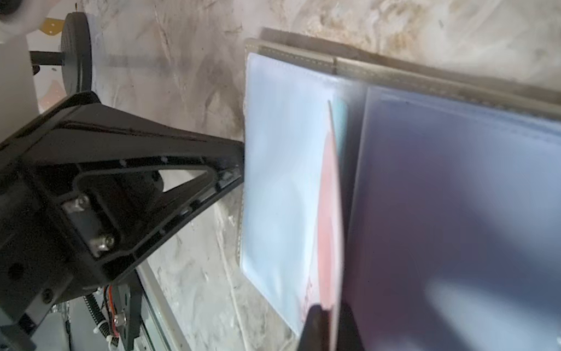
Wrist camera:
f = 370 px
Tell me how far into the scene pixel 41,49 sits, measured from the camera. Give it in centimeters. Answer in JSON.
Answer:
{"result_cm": 59.1}
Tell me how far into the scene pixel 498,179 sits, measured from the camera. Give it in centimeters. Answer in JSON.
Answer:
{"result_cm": 7.7}
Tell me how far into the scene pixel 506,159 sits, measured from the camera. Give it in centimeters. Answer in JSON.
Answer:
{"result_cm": 7.5}
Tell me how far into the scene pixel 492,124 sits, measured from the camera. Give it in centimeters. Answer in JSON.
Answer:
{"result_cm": 7.6}
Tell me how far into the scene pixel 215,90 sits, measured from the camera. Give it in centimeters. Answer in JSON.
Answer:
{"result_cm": 20.3}
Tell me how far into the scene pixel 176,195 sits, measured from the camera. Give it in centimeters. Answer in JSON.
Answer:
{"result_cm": 18.5}
